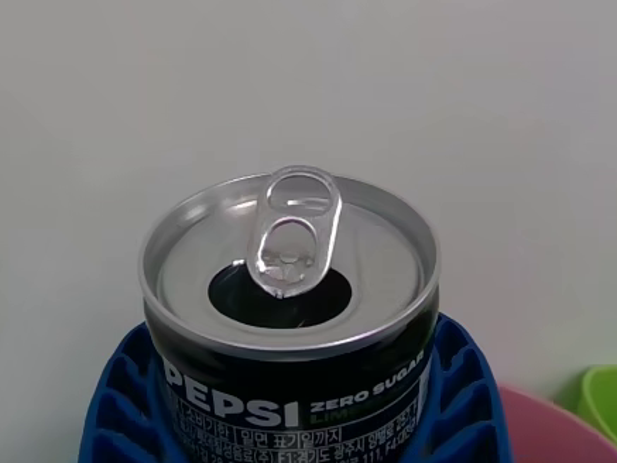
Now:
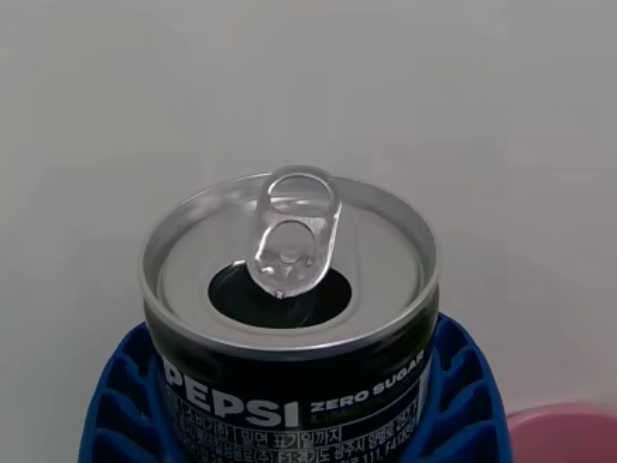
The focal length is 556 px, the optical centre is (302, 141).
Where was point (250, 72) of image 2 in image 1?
[290, 107]
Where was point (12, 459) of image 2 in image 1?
[78, 373]
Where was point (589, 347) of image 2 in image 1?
[479, 329]
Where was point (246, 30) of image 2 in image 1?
[291, 81]
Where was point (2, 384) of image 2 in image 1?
[88, 309]
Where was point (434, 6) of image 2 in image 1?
[398, 80]
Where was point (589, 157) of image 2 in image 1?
[482, 186]
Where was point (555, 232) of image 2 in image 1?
[460, 236]
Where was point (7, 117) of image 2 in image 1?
[143, 117]
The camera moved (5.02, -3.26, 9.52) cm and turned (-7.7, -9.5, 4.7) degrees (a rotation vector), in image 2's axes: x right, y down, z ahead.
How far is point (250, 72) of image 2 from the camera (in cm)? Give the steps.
In image 1: (290, 107)
Lens distortion: small
With the camera's turn undone = (290, 107) rotated by (7.7, 9.5, -4.7) degrees = (377, 27)
Disparity in x = 377 - 250 = 127 px
Pixels from centre = 377 - 302 = 75 px
Depth = (focal length * move right - pixels from centre * move ahead) / disparity = (556 * 5.02 - 75 * 9.52) / 127 = (2791.12 - 714) / 127 = 2077.12 / 127 = 16.4 cm
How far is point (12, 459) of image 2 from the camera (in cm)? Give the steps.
In image 1: (78, 373)
Lens distortion: small
With the camera's turn undone = (78, 373) rotated by (7.7, 9.5, -4.7) degrees = (201, 293)
Disparity in x = 201 - 12 = 189 px
Pixels from centre = 201 - 302 = -101 px
Depth = (focal length * move right - pixels from centre * move ahead) / disparity = (556 * 5.02 - (-101) * 9.52) / 189 = (2791.12 - (-961.52)) / 189 = 3752.64 / 189 = 19.9 cm
